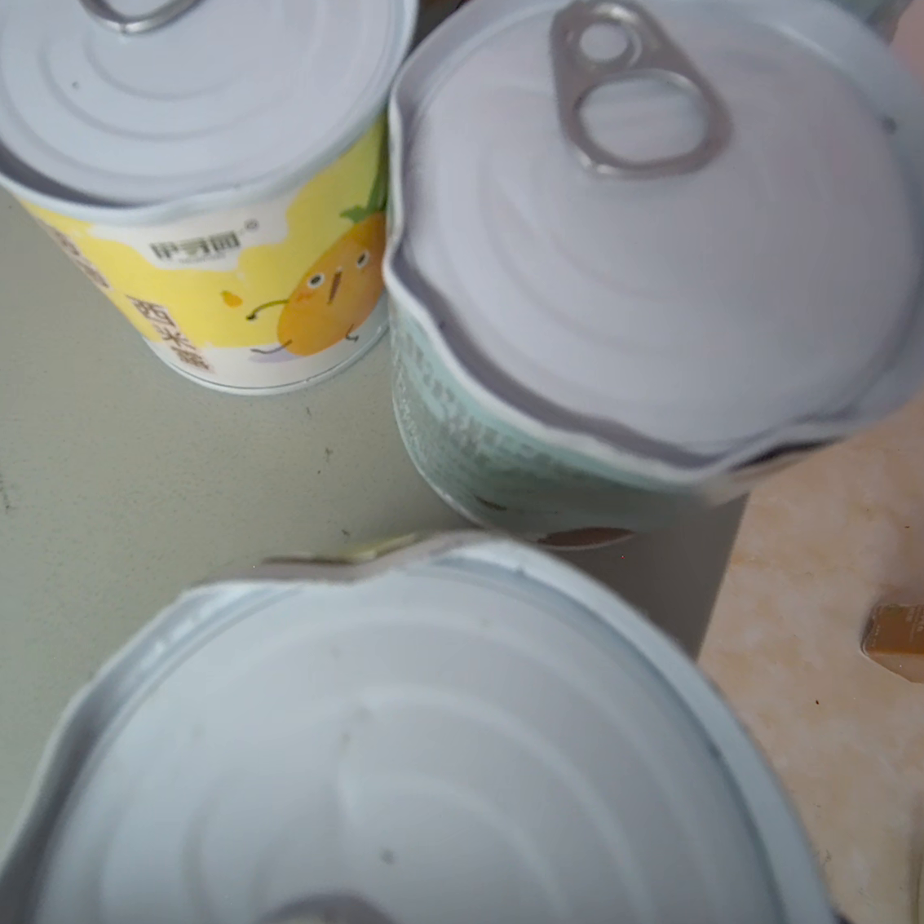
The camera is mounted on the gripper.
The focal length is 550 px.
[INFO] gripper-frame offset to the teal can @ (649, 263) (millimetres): right 33, up 74 and forward 9
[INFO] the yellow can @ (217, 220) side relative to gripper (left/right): left
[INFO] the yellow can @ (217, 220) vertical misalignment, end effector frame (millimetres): up 77
